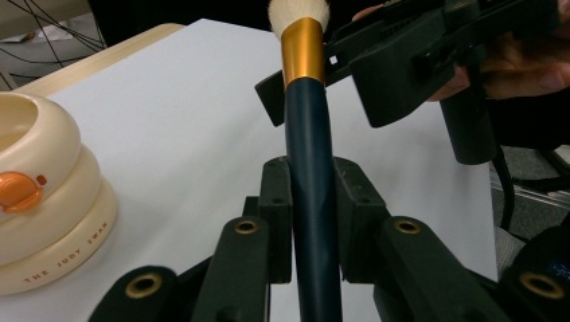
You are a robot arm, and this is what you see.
Looking at this photo, what's the depth of the spot at 399,248?
2.3 inches

Which is nearer to the camera, would you say: the spot at 488,195 or the spot at 27,51?
The spot at 488,195

Give the depth of the spot at 473,191 relative to the camera.
10.8 inches

Does the spot at 445,132 lie beyond 10 inches of the camera? Write 1 for yes and 0 for no.
1

Say the depth of the spot at 241,243.
2.5 inches

Tell me the distance between the spot at 27,51 and the spot at 241,243.
80.0 inches

Give the depth of the spot at 178,181 relative to the camera.
10.5 inches

